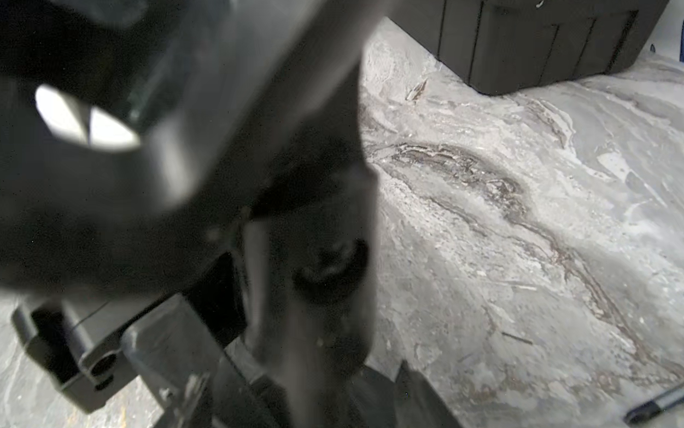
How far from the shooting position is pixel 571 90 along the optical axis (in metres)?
0.411

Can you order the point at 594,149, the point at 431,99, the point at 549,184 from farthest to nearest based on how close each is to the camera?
the point at 431,99, the point at 594,149, the point at 549,184

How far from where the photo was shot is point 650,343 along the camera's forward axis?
0.218 metres

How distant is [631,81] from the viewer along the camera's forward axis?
42.0 cm

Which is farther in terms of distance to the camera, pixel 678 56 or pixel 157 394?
pixel 678 56

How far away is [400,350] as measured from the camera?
0.697 ft

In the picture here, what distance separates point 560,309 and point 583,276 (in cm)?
3.2

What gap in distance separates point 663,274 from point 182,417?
0.942 feet

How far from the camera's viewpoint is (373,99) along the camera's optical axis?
406 millimetres

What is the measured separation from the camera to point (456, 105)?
392 mm

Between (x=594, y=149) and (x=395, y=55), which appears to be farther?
(x=395, y=55)

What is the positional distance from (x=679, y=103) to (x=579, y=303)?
288mm

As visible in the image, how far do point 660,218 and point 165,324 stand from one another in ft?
1.073

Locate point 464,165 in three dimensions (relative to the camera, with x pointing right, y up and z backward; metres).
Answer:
(0.103, 0.041, -0.324)

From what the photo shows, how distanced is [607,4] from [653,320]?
0.928ft

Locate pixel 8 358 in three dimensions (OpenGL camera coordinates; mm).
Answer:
(-195, -78, -202)

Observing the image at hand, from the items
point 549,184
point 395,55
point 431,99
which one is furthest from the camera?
point 395,55

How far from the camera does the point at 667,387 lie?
0.204 meters

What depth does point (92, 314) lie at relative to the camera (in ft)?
0.344

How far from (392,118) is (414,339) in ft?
0.741

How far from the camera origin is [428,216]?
0.282 meters

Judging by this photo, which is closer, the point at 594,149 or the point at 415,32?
the point at 594,149

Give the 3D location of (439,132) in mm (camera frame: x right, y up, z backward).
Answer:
(91, 74, -358)
